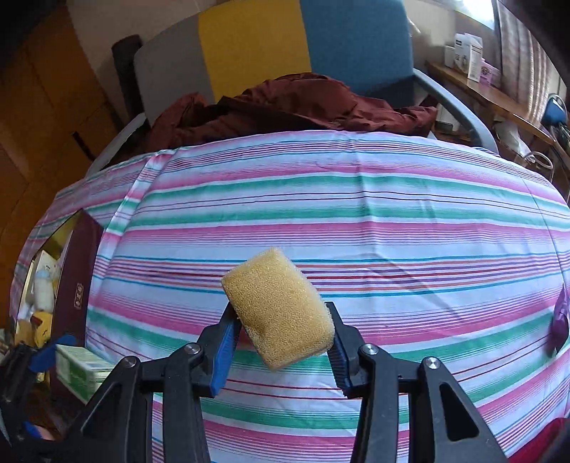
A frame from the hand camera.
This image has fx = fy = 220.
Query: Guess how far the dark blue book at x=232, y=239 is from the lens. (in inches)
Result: not in view
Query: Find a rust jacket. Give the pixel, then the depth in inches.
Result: x=292, y=103, 13.4 inches
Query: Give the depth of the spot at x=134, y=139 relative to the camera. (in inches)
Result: approx. 30.1 inches
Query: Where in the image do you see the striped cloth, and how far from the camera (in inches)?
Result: x=356, y=199, 8.2 inches
